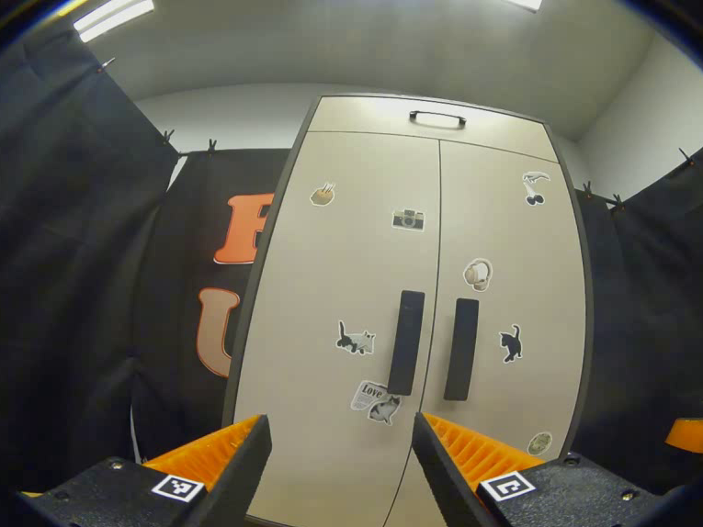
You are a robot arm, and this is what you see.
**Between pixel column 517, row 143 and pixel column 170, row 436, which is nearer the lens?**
pixel column 517, row 143

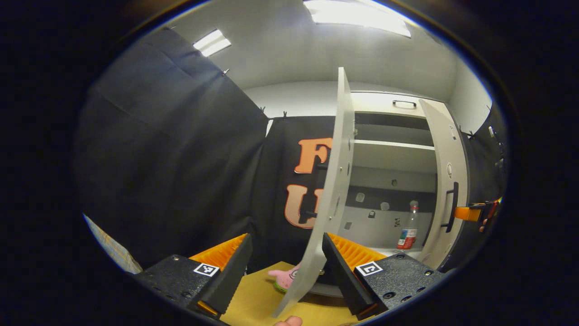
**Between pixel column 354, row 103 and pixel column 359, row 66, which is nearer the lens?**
pixel column 354, row 103

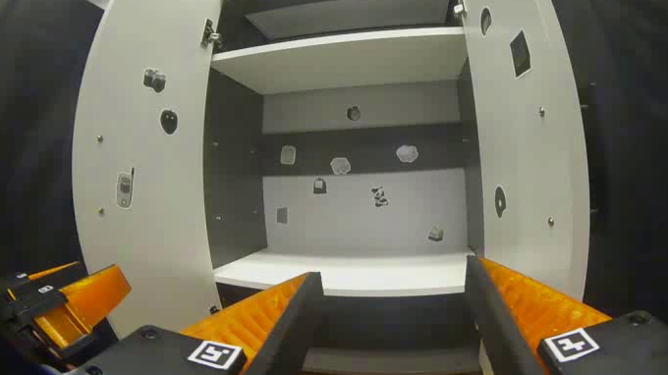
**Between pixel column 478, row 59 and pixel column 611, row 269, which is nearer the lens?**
pixel column 478, row 59

